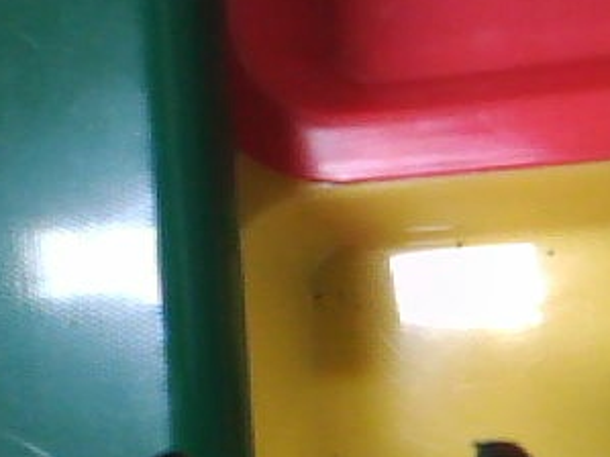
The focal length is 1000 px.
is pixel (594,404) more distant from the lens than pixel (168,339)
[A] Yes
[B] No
A
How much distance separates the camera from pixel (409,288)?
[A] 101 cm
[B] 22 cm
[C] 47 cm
B
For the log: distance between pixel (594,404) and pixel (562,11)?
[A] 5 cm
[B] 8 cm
B
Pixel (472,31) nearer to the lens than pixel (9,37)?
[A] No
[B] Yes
A
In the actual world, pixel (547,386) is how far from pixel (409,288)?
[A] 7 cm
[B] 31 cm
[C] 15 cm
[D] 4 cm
D
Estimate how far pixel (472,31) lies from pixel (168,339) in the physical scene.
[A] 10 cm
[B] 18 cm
A
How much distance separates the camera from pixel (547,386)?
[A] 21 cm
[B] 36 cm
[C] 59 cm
A
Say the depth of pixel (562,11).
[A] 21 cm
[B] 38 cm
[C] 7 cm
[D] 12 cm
A
